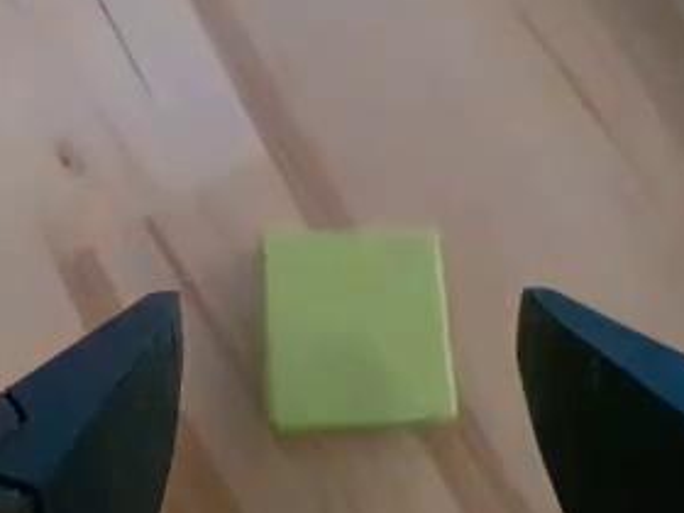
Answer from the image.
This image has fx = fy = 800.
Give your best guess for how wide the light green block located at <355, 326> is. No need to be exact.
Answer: Roughly 3 cm.
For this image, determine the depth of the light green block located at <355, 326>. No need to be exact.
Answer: Roughly 13 cm.
